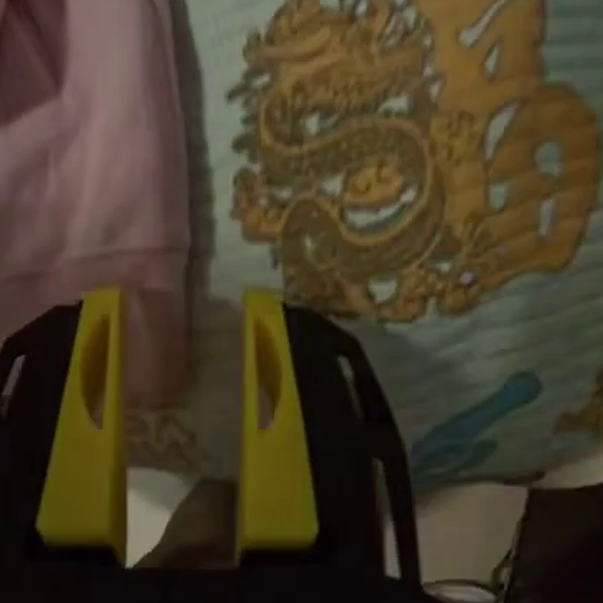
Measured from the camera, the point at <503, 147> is 15.2 cm away.
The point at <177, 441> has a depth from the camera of 19.0 cm.
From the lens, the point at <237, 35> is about 16.2 cm away.
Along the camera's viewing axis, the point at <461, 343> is 16.7 cm out.
